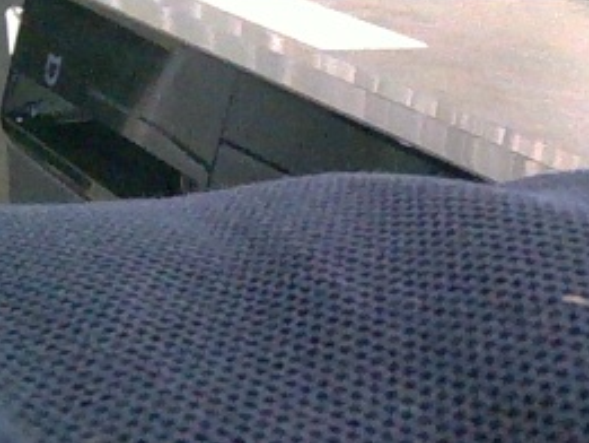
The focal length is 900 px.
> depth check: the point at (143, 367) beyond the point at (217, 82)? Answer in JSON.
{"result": false}
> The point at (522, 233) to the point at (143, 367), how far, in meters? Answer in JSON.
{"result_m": 0.033}
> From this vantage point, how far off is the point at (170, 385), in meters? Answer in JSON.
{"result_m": 0.071}
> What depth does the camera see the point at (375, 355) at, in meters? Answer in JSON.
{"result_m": 0.070}
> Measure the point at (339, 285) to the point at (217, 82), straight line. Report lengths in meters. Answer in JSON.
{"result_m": 0.302}
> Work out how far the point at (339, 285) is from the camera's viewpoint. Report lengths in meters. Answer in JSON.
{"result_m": 0.075}
